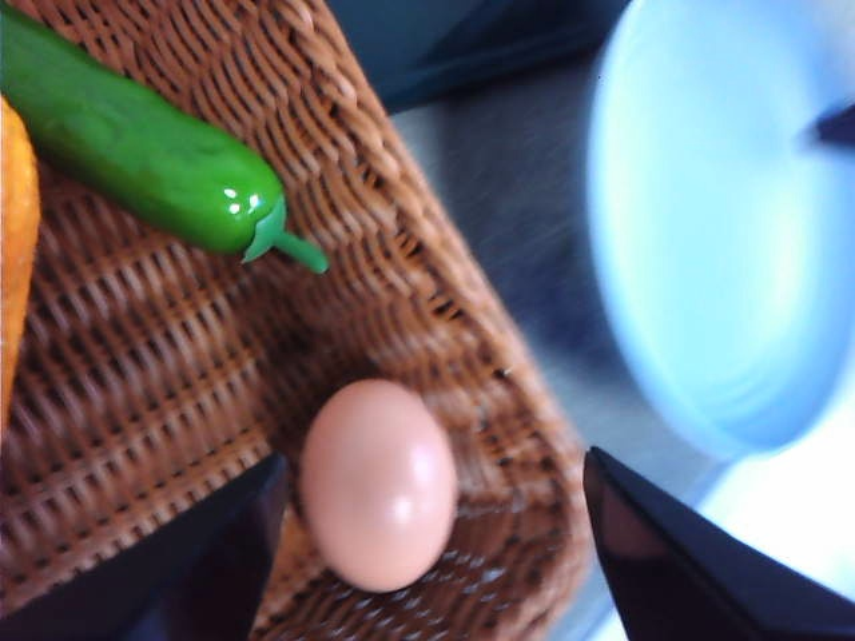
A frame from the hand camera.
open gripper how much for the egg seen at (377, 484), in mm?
About 45 mm
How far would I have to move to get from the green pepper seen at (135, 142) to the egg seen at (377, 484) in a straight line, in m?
About 0.108 m
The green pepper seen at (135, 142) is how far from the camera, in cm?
About 15.6 cm
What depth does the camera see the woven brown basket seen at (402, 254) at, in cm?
About 17.6 cm
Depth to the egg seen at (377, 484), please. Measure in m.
About 0.161 m
